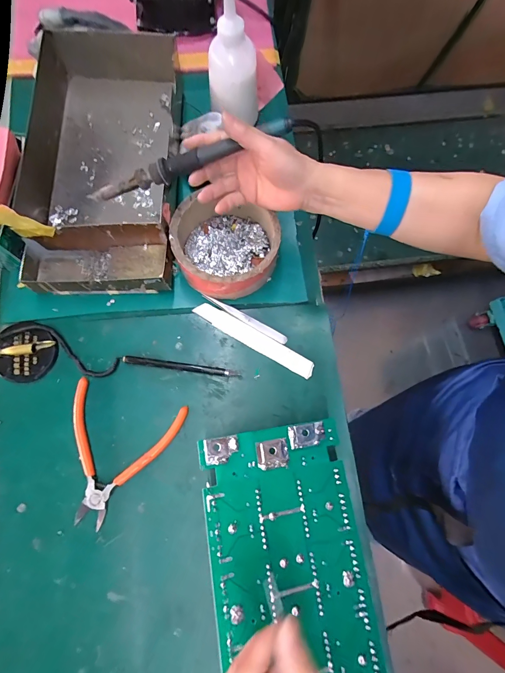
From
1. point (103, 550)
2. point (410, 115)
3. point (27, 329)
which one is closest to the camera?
point (103, 550)

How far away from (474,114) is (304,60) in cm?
67.8

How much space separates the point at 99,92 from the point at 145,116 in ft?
0.229

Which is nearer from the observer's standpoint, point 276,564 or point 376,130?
point 276,564

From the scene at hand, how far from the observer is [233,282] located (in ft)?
1.155

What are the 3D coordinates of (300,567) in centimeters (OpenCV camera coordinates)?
(4.3, 20.6, 28.8)

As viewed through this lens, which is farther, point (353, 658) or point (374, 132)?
point (374, 132)

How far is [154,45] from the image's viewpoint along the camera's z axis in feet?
1.346

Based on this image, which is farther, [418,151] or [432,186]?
[418,151]

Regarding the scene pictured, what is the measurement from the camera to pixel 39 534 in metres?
0.334

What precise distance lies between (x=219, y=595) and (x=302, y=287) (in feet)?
1.054

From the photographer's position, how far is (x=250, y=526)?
290 mm

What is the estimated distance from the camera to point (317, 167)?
0.306 m

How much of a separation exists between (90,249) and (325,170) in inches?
10.94

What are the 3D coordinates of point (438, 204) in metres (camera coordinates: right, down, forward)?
(0.178, -0.126, 0.310)

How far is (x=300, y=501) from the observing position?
0.999ft

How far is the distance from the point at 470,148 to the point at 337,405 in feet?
4.433

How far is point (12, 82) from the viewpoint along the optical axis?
457 millimetres

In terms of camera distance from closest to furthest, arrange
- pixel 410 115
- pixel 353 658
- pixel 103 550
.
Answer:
1. pixel 353 658
2. pixel 103 550
3. pixel 410 115

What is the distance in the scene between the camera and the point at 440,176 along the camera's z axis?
0.310m

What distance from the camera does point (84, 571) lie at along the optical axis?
33.0 centimetres

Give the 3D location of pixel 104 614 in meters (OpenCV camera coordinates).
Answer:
(-0.147, 0.275, 0.320)

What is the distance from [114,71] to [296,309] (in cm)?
41.6
